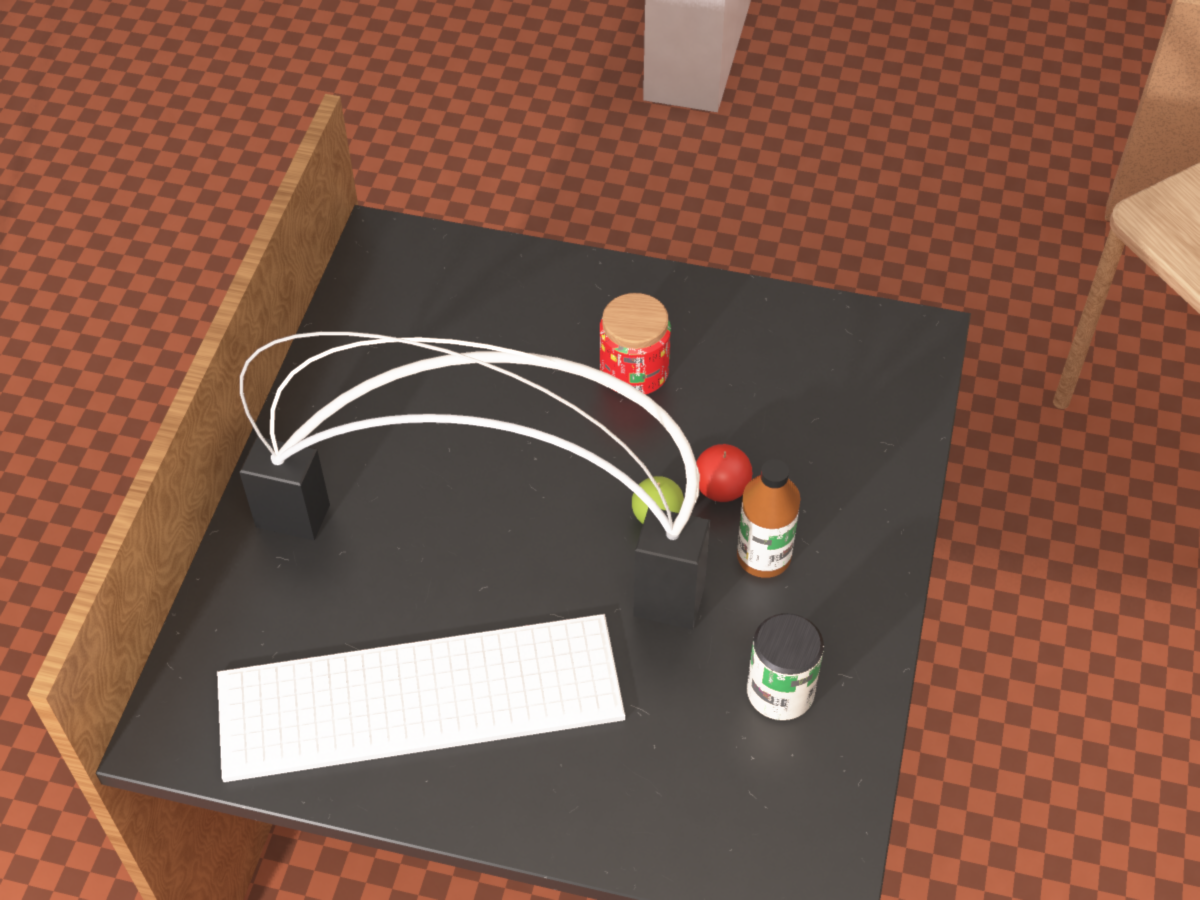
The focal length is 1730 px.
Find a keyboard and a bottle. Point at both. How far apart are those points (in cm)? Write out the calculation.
Keyboard: at (416, 697), depth: about 188.1 cm
Bottle: at (768, 521), depth: about 189.8 cm
Difference in the image plane: about 43.0 cm
Depth difference = 189.8 - 188.1 = 1.7 cm
Total distance = sqrt(difference in the image plane^2 + depth difference^2) = sqrt(43.0^2 + 1.7^2) = 43.0 cm
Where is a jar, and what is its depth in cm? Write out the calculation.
Position in the image: (636, 341)
Edges: (600, 341), (669, 344)
Size in the image = sqrt((669 - 600)^2 + (344 - 341)^2) = 69 px
Actual size: about 8.3 cm
Distance = focal length * actual size / size in the image = 1730 * 8.3 / 69 = 208.1 cm
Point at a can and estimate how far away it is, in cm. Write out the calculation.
Position in the image: (784, 666)
Edges: (751, 660), (818, 673)
Size in the image = sqrt((818 - 751)^2 + (673 - 660)^2) = 68 px
Actual size: about 7.1 cm
Distance = focal length * actual size / size in the image = 1730 * 7.1 / 68 = 180.6 cm
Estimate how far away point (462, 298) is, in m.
2.247
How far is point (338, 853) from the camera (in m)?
2.496
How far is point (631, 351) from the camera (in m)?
2.077
